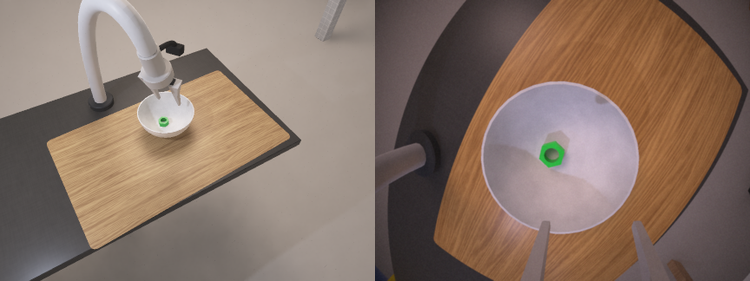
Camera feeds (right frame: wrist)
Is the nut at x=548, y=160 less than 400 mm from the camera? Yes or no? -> Yes.
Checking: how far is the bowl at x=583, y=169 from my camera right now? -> 260 mm.
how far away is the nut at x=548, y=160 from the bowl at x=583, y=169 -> 55 mm.
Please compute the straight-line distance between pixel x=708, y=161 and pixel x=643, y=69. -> 220 mm.
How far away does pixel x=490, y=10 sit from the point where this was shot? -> 230 mm.
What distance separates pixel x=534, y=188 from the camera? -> 253 mm.
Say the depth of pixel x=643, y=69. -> 239 mm.
